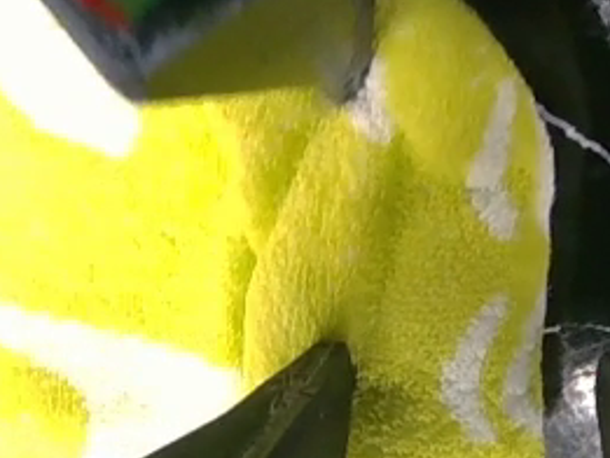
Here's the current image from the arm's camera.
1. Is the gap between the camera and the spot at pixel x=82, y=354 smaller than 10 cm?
no
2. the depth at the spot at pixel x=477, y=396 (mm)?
Its depth is about 144 mm.
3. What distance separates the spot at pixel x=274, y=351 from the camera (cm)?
Close to 15.3 cm.
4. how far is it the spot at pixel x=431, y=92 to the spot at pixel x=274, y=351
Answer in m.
I get 0.053 m.
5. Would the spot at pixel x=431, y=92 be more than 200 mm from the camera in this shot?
no
